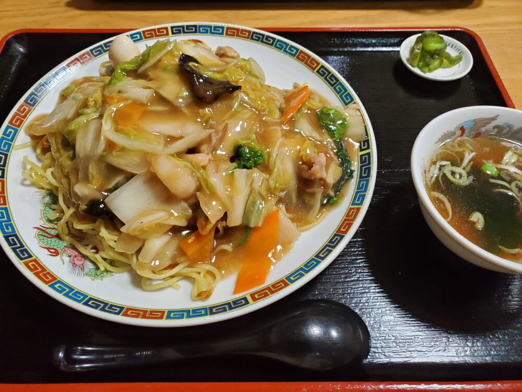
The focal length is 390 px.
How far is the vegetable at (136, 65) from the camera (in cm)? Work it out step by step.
Opposite edges: (107, 83), (174, 41)
True size ≈ 6.1 cm
Size in the image = √((174 - 107)² + (83 - 41)²) = 79 px
Depth = focal length · true size / size in the image = 390 · 6.1 / 79 = 30.1 cm
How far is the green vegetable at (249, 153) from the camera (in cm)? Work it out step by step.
Opposite edges: (230, 157), (265, 157)
True size ≈ 2.2 cm
Size in the image = 265 - 230 = 35 px
Depth = focal length · true size / size in the image = 390 · 2.2 / 35 = 24.5 cm
